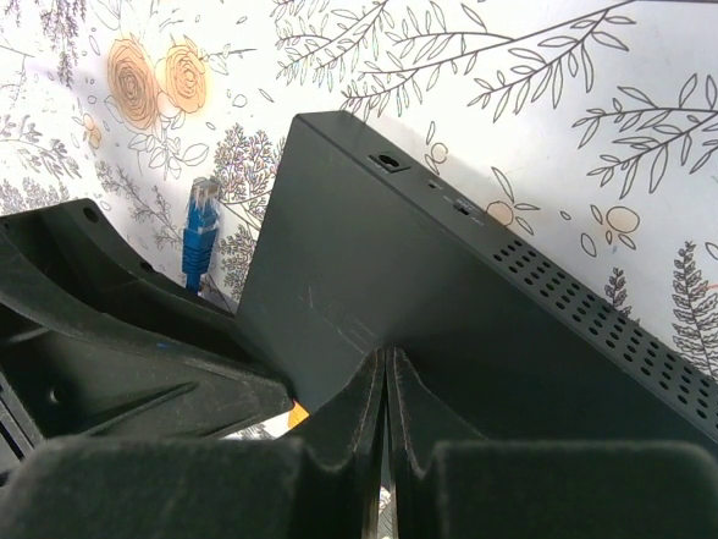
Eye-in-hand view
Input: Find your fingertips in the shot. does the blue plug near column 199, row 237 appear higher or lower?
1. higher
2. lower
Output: 1
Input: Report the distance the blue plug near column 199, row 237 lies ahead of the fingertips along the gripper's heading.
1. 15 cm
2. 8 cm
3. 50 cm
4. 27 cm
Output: 2
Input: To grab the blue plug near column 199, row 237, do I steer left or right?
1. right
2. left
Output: 2
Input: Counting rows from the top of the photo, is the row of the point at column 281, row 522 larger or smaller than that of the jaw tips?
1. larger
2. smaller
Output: 1
